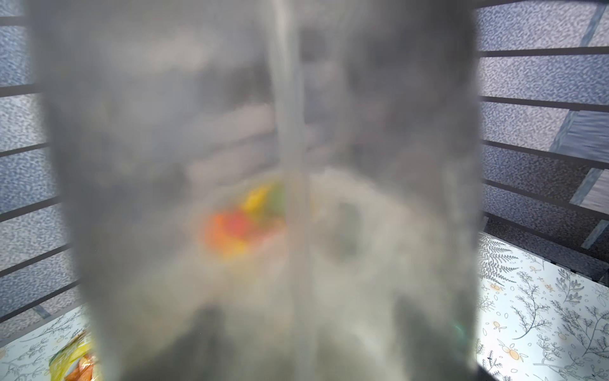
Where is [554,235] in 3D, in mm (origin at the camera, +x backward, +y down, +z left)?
(-484, 97, -560)

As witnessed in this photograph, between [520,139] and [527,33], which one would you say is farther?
[520,139]

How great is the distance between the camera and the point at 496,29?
17.27 inches

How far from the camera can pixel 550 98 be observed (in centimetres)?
41.6

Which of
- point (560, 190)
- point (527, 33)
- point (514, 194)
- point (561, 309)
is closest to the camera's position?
point (561, 309)

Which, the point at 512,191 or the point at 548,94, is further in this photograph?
the point at 512,191

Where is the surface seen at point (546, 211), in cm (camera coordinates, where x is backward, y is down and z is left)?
(-47.9, 4.6, -53.6)

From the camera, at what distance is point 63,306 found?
0.464m

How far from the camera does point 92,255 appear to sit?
40.2cm

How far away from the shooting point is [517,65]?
1.426ft

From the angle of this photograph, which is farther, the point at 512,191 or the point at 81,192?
the point at 512,191

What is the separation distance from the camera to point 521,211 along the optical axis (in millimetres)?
513

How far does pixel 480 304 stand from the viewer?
38.9cm

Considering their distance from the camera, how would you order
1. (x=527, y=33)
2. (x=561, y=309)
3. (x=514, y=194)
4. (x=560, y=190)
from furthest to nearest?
(x=514, y=194) > (x=560, y=190) > (x=527, y=33) > (x=561, y=309)

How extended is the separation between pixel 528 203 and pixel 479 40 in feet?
1.197

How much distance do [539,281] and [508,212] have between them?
0.563 feet

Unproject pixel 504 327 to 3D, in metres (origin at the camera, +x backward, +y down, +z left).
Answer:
(-0.356, 0.216, -0.328)

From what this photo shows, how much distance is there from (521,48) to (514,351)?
1.687ft

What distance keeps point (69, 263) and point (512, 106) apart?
999 mm

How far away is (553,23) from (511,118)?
0.519 ft

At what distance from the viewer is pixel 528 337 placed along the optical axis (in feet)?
1.118

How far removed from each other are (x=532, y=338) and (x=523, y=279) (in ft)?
0.395

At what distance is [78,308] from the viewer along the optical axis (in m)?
0.445
